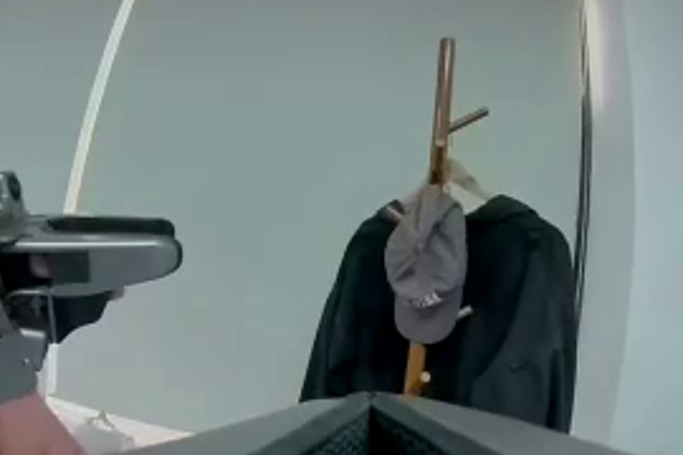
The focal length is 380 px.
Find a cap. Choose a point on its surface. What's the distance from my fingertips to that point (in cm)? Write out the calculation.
Where the fingertips would meet: pixel (346, 395), depth ≈ 10.7 cm
Cap: pixel (423, 266), depth ≈ 61.9 cm
Forward = object depth - fingertip depth = 61.9 - 10.7 = 51.2 cm
Right of the fingertips ≈ 9.4 cm
Down from the fingertips ≈ 3.0 cm
Distance = √(forward² + right² + down²) = √(51.2² + 9.4² + 3.0²) = 52.1 cm
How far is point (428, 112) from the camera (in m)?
1.243
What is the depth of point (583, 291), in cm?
122.1
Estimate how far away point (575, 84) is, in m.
1.314
